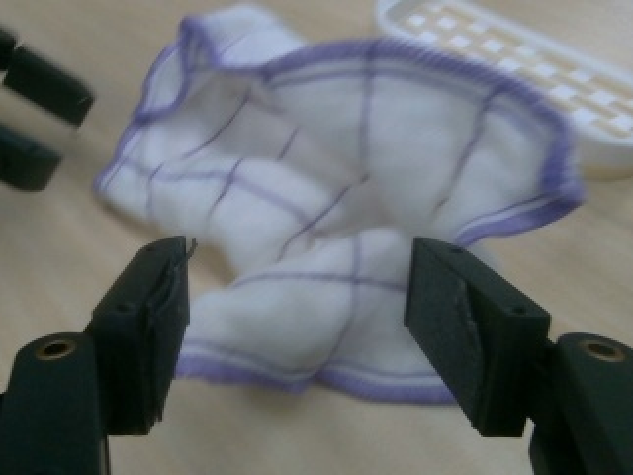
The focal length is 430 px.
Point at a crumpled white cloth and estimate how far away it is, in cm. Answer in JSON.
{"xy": [335, 198], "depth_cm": 17.8}
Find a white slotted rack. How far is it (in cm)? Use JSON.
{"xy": [552, 84], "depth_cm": 22.7}
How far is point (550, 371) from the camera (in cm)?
6.7
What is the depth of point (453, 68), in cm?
13.9
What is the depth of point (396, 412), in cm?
16.5
